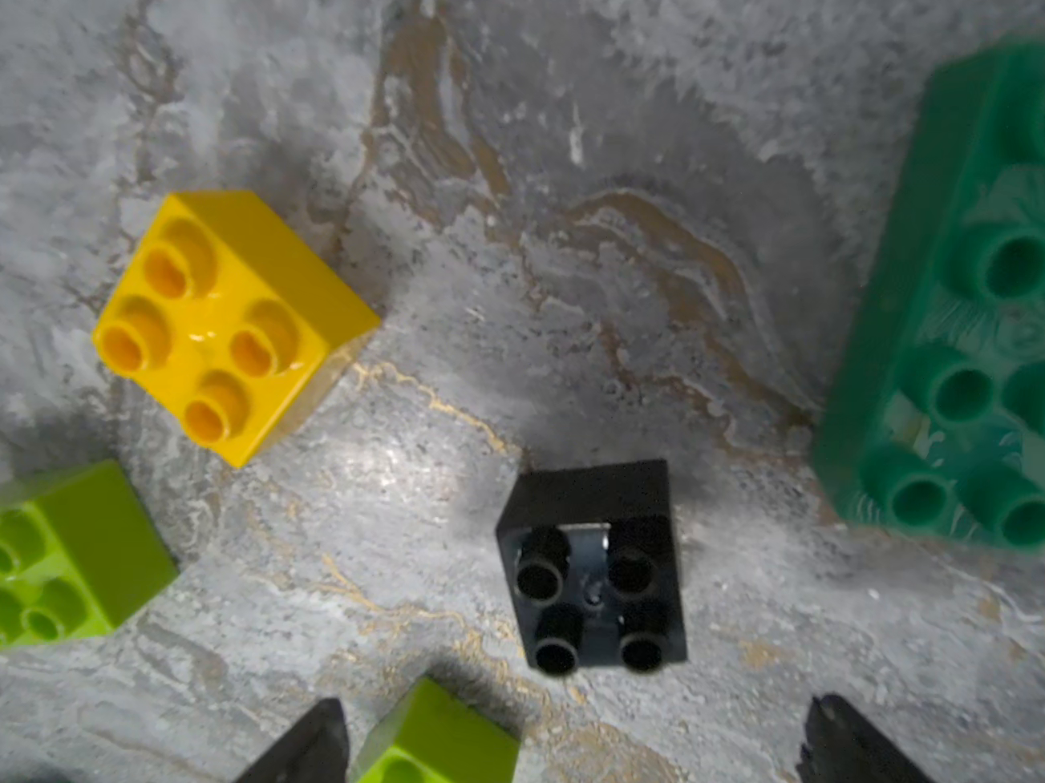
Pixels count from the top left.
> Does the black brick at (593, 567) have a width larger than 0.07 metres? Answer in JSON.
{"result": false}
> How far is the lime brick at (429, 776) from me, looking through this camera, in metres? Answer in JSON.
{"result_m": 0.122}
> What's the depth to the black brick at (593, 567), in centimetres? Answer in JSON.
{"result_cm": 9.6}
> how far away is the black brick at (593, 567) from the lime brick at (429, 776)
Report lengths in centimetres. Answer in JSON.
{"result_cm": 6.8}
